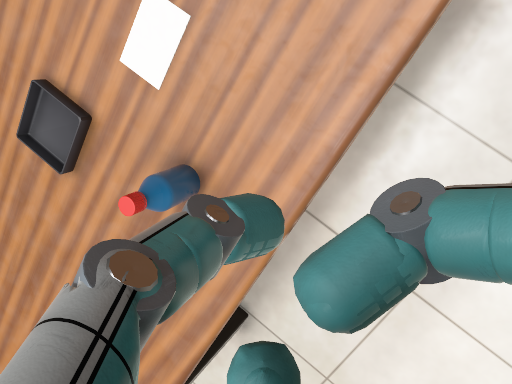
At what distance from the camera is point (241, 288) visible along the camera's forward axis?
778 mm

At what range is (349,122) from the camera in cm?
62.4

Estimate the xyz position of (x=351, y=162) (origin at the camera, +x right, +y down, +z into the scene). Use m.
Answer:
(0.303, -0.094, 1.437)

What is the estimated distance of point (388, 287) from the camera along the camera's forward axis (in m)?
0.09

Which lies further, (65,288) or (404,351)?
(404,351)

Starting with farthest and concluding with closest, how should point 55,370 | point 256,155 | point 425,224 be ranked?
point 256,155 → point 425,224 → point 55,370

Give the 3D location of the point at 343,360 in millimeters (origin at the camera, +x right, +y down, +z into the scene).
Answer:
(317, 610, 1638)

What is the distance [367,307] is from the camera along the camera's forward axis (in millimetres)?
88

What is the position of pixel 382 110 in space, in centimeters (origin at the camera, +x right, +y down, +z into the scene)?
(37.9, -24.4, 135.6)

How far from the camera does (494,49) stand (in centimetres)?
119.6

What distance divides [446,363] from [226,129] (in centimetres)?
121.0

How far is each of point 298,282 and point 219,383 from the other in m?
2.01

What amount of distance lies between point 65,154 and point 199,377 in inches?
55.72

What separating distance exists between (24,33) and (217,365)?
1.50m

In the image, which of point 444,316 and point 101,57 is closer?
point 101,57

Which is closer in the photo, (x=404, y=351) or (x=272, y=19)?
(x=272, y=19)

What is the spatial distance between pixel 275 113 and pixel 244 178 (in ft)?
0.38

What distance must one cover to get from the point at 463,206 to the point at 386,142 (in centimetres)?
135.1

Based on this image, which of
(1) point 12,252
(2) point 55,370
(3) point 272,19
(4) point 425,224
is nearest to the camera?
(2) point 55,370

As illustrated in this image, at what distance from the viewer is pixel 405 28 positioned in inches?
22.23

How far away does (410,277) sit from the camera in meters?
0.09

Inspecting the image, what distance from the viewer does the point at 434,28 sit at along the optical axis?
124.2cm

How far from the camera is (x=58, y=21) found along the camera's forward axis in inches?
31.32
